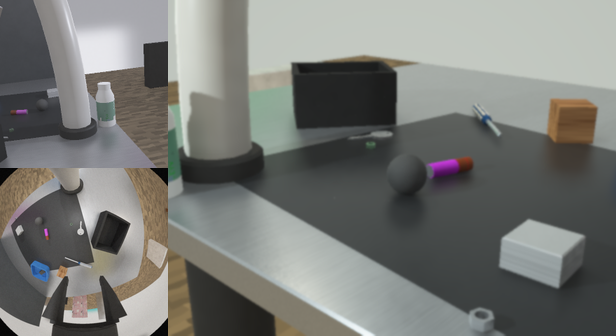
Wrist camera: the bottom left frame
Prompt: Do you think the tray at (37, 270) or the block at (62, 272) is closer to the camera?
Response: The block

Prompt: Using depth, how far is the tray at (37, 270) from the block at (62, 272), in centimeters?
Response: 21.7 centimetres

Prompt: Compare the depth of the key at (80, 230) and pixel (39, 270). Which is farther?
Response: Pixel (39, 270)

Prompt: How far away from the viewer does the screwdriver at (81, 263) sit, in centimeters?
Response: 32.7 centimetres

Prompt: What distance separates the ball at (38, 221) from the screwdriver at (81, 263), in centimeters?
Response: 27.6 centimetres

Prompt: i need the depth for the ball at (38, 221)
Measure in centimeters.
Response: 20.3 centimetres

